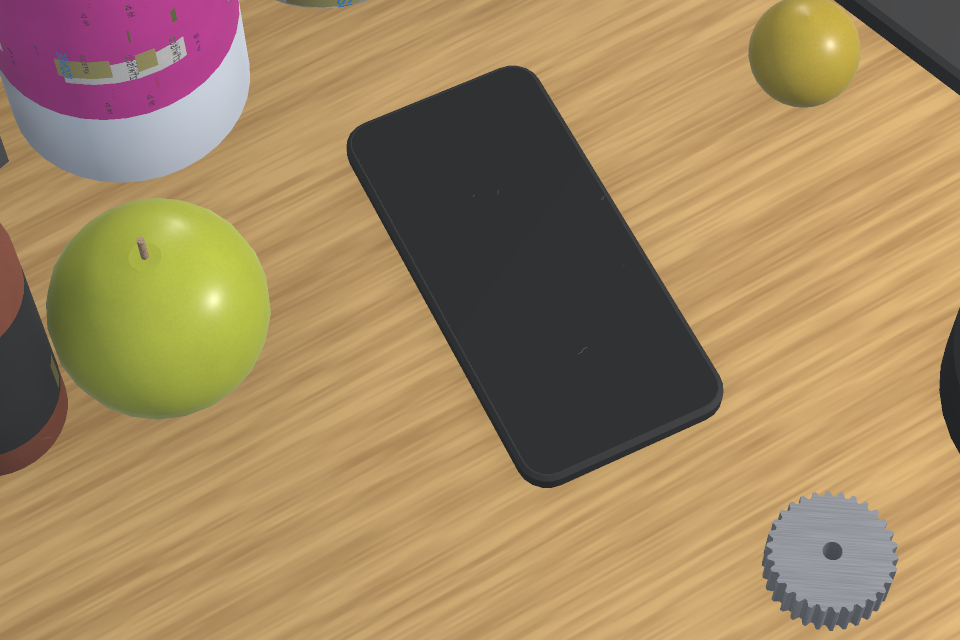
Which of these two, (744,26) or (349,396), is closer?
(349,396)

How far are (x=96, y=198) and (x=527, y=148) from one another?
0.507ft

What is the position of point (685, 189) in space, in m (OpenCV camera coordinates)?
(0.073, -0.046, 0.804)

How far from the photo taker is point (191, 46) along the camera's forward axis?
2.489 feet

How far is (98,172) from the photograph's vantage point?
2.633ft

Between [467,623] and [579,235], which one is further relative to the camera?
[579,235]

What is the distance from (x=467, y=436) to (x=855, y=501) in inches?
5.12

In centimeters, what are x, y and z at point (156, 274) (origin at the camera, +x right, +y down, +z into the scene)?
(-10.2, -1.4, 71.1)

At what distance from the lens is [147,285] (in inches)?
27.96

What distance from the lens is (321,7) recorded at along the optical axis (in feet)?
2.743

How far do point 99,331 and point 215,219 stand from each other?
0.055 metres

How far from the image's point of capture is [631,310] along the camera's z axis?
0.771m

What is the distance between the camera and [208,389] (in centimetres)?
72.6

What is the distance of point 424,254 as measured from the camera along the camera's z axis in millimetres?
782

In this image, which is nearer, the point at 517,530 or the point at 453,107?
the point at 517,530

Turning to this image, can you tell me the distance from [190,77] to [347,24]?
90 mm

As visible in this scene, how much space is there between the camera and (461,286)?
0.776 meters
